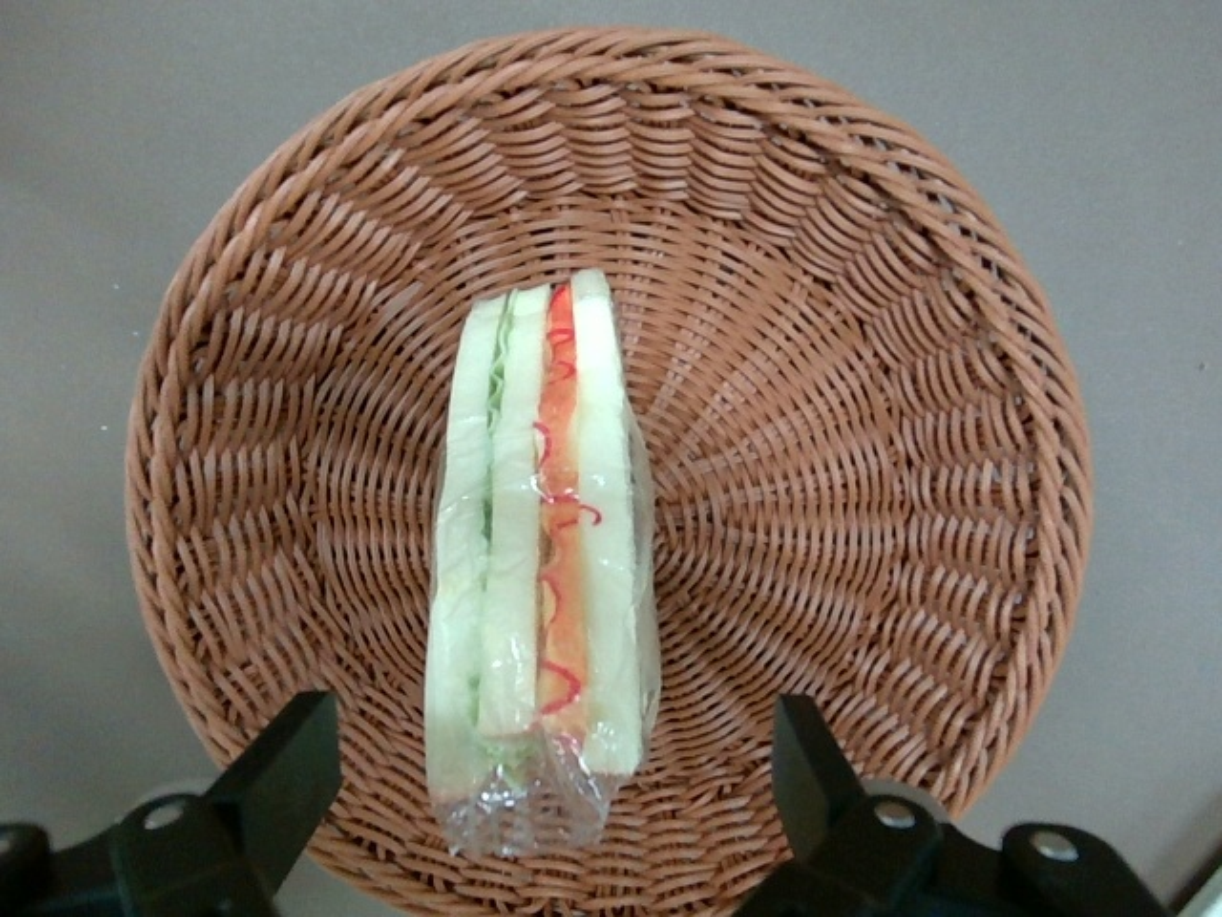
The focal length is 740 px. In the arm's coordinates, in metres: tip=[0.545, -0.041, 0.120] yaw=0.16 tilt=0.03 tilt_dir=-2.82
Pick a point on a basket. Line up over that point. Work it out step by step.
Basket: at (854, 392)
Going straight down, the gripper lands at: (561, 705)
Gap right in the picture ≈ 0.093 m
Gap up in the picture ≈ 0.060 m
Picture right, in the arm's axes = (cos(yaw), sin(yaw)) = (cos(0.16), sin(0.16)) = (0.987, 0.159)
Picture up, in the arm's axes = (-sin(yaw), cos(yaw)) = (-0.159, 0.987)
Move = gap right · picture right + gap up · picture up = 0.093 · (0.987, 0.159) + 0.060 · (-0.159, 0.987) = (0.082, 0.074) m
Target = tip + move = (0.545, -0.041) + (0.082, 0.074) = (0.627, 0.033) m
Distance to move = √(0.082² + 0.074²) = 0.110 m
Lined up before the move (within 0.02 m)? 0.110 ≥ 0.02, so no
